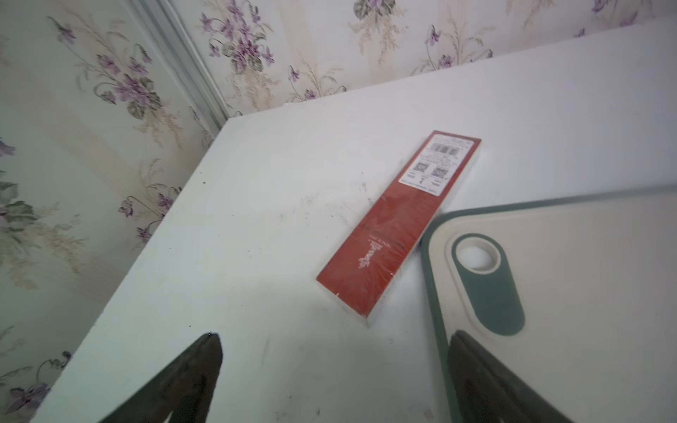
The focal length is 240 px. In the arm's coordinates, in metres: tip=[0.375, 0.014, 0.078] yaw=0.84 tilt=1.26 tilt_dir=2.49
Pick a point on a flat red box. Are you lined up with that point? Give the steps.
Flat red box: at (399, 223)
Going straight down, the gripper lands at: (364, 381)
Gap right in the image ~ 0.040 m
Gap up in the image ~ 0.103 m
Image right, in the arm's axes = (cos(yaw), sin(yaw)) = (cos(0.84), sin(0.84)) = (0.667, 0.745)
Image up, in the arm's axes = (-sin(yaw), cos(yaw)) = (-0.745, 0.667)
Move = gap right * image right + gap up * image up = 0.040 * (0.667, 0.745) + 0.103 * (-0.745, 0.667) = (-0.050, 0.099) m
New position = tip + move = (0.375, 0.014) + (-0.050, 0.099) = (0.325, 0.113) m
Length of the move = sqrt((-0.050)**2 + 0.099**2) = 0.111 m
Lined up (within 0.02 m)? 0.111 >= 0.02, so no
